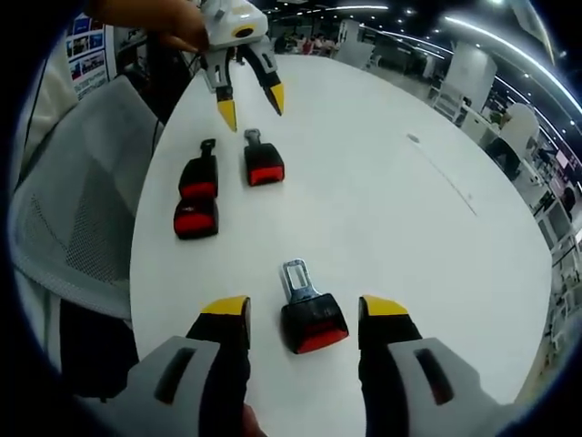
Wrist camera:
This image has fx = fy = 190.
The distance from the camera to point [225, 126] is 363mm.
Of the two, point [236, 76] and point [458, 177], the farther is point [236, 76].
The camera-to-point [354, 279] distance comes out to 199mm.
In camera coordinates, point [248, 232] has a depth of 220mm.
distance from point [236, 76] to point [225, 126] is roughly 537mm
